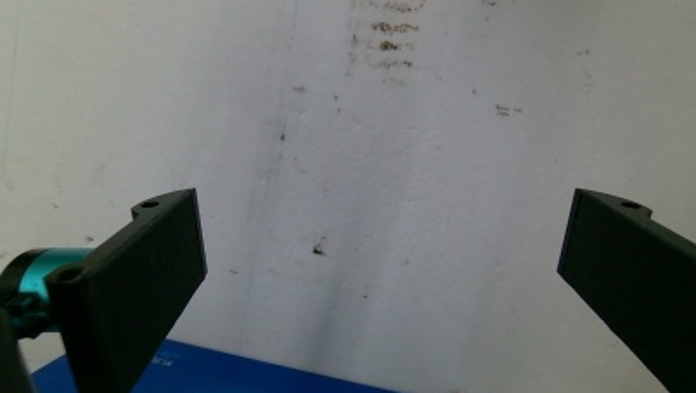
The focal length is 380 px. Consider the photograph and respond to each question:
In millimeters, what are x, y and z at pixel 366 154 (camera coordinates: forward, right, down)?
(232, 11, -26)

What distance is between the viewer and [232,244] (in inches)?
9.50

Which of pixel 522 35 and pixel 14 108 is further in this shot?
pixel 14 108

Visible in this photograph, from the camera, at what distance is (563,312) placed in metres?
0.233

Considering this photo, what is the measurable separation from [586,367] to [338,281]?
0.164 meters

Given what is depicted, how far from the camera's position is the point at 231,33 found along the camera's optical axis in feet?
0.760

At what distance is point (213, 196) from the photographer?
0.787 feet

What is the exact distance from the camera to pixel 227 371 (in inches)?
9.14

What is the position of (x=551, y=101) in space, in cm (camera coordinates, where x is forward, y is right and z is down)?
(22.4, 12.2, -5.7)

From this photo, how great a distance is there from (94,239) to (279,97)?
0.156 metres

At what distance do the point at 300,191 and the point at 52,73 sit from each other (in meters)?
0.180

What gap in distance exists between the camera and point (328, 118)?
0.760ft

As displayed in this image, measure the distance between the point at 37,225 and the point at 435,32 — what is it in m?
0.289

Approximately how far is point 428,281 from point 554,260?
0.079 metres

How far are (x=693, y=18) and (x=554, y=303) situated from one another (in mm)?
185

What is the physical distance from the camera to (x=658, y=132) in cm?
22.2

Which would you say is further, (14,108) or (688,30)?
(14,108)

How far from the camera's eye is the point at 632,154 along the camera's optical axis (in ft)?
0.735

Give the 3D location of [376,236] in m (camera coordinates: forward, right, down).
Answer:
(0.235, 0.018, 0.025)

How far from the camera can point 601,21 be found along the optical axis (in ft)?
0.719
